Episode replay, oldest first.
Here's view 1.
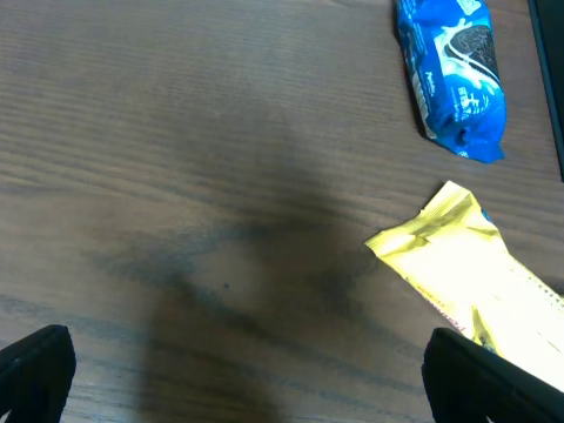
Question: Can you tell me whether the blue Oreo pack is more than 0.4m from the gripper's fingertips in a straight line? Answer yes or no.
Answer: No.

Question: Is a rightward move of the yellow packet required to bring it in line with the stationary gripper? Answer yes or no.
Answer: No.

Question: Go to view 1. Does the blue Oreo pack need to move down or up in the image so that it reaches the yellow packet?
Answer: Down.

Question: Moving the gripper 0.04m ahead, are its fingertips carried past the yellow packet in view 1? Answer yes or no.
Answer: No.

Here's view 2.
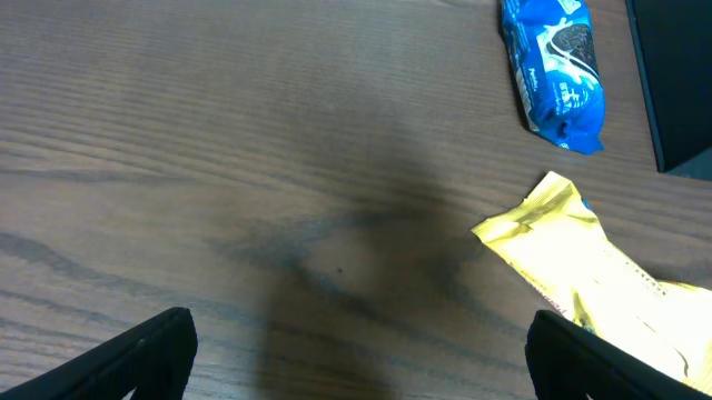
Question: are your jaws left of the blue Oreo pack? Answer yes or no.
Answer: Yes.

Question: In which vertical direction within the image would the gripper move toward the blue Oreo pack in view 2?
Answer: Up.

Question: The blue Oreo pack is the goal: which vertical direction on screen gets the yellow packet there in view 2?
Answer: Up.

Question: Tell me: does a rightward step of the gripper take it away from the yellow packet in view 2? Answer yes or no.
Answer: No.

